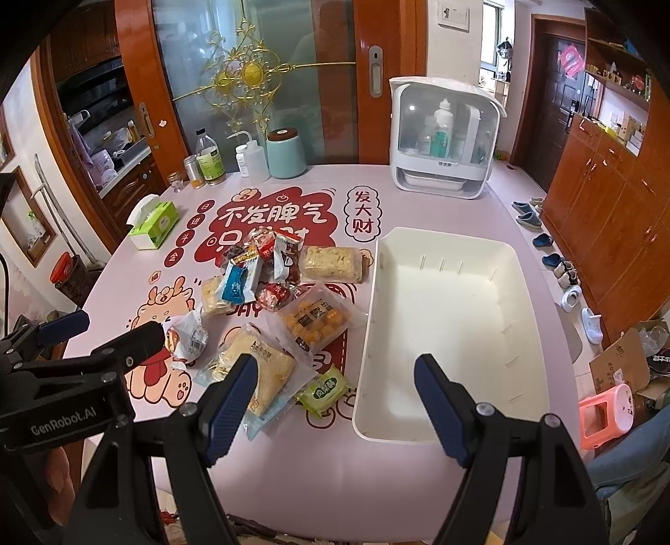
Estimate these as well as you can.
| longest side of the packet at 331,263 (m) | 0.107 |
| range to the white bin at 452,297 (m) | 0.412 |
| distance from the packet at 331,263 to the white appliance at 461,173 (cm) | 40.3 |
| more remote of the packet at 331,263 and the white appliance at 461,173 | white appliance |
